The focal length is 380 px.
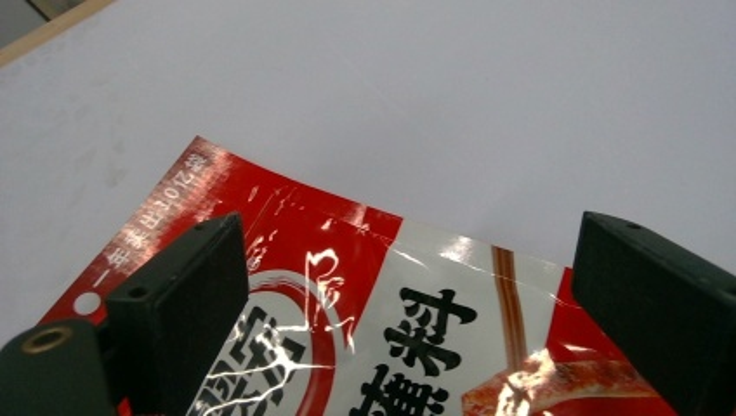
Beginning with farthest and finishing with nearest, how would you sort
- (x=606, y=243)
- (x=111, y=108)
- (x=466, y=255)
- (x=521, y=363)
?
(x=111, y=108)
(x=466, y=255)
(x=521, y=363)
(x=606, y=243)

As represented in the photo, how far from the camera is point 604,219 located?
85mm

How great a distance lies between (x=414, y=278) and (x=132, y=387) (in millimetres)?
90

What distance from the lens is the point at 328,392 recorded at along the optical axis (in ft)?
0.396

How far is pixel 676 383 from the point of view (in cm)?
6.6

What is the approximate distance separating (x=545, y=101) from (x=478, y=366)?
0.391ft

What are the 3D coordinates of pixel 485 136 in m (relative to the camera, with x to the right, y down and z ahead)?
(0.051, -0.031, 0.164)

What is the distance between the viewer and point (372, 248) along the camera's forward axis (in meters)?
0.143

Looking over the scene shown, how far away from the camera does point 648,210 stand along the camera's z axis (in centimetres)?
13.4

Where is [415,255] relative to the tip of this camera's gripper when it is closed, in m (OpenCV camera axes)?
(0.007, 0.010, 0.023)

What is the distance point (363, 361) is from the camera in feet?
0.403

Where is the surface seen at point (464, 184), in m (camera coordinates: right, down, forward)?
(0.039, -0.010, 0.154)

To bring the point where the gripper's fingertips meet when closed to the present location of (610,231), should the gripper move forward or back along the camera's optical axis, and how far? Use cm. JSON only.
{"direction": "back", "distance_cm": 3.3}

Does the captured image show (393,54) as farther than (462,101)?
Yes

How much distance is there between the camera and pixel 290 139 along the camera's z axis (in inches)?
7.31

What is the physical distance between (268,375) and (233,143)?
11.7 cm

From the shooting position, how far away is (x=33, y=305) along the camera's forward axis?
16.8 centimetres

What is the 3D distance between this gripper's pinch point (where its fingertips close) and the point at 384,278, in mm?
28

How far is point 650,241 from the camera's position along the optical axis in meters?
0.075

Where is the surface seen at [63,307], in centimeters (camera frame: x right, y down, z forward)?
(-11.3, 3.7, 13.8)

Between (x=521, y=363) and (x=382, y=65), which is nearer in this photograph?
(x=521, y=363)

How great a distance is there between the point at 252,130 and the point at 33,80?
194 millimetres

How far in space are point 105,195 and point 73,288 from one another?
7.0 centimetres

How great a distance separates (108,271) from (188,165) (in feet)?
0.170

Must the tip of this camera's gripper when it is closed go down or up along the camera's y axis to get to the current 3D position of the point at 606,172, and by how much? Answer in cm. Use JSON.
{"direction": "up", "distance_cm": 2.1}

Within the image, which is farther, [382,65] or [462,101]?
[382,65]

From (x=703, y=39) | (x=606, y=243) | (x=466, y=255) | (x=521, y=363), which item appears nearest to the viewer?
(x=606, y=243)
